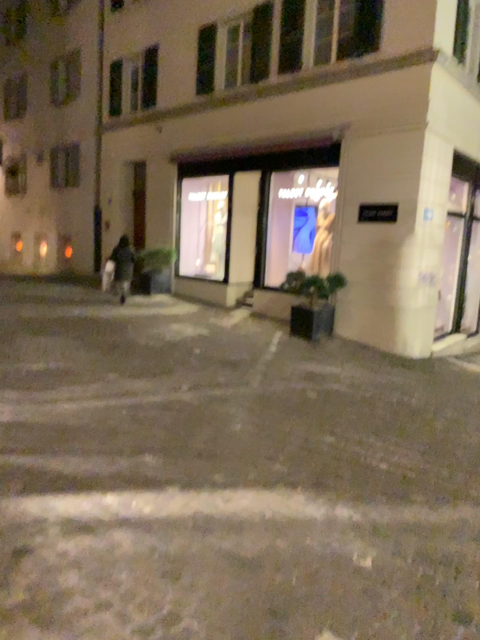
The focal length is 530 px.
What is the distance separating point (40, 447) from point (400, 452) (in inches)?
109

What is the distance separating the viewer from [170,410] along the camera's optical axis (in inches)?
183

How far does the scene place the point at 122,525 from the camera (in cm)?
261

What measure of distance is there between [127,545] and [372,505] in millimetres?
1529

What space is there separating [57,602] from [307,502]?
1.57 meters

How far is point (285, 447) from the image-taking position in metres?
4.11

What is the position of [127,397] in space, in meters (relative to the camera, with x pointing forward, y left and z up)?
(4.86, 1.02, -0.77)

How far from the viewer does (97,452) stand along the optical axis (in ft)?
11.6

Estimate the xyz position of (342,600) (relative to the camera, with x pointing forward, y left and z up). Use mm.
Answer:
(2189, -425, -1180)

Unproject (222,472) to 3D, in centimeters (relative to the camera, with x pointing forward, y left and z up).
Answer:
(344, 11, -103)

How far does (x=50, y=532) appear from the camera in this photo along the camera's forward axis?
8.10ft

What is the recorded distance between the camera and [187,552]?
2.41 metres

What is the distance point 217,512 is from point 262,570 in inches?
22.3

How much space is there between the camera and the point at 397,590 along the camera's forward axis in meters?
2.31

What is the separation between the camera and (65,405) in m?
4.46

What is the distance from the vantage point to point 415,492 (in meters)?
3.50
